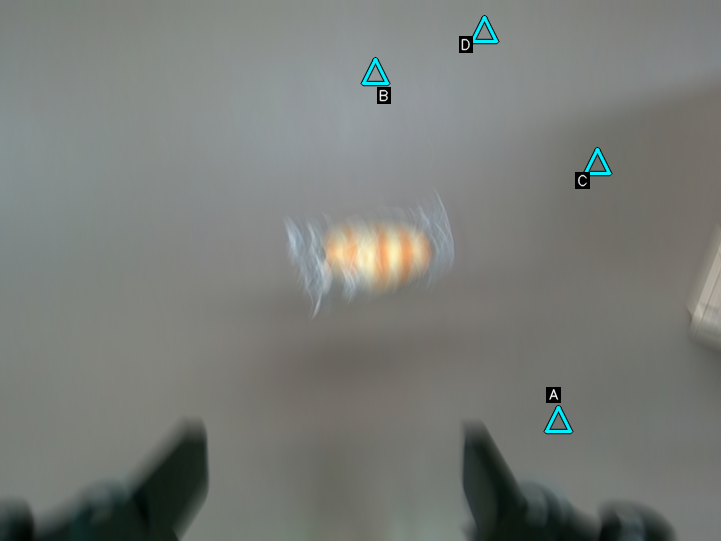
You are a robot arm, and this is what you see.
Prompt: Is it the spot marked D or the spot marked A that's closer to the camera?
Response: The spot marked D

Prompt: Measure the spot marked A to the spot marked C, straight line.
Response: 34.8 centimetres

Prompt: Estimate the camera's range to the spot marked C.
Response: 54.0 centimetres

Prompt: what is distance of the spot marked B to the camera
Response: 52.0 centimetres

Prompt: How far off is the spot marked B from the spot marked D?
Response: 13.7 centimetres

